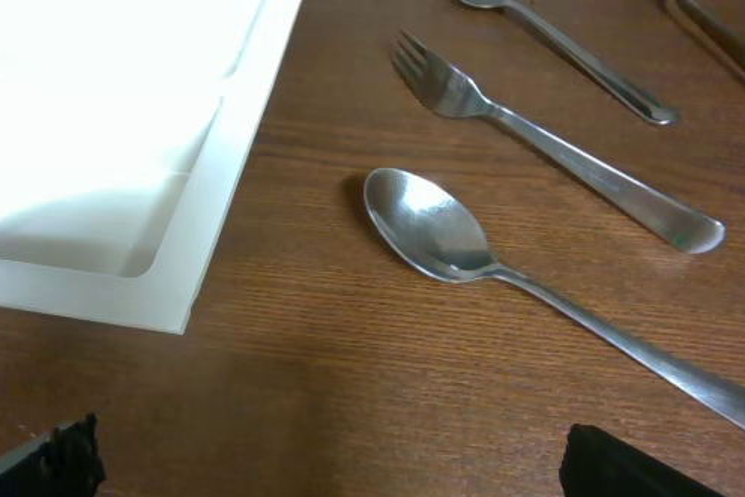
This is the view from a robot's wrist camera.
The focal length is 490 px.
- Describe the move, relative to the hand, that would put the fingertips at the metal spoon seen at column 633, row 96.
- That's 170 mm right, 46 mm up and 215 mm forward.
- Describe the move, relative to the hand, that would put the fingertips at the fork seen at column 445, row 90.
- That's 64 mm right, 49 mm up and 213 mm forward.
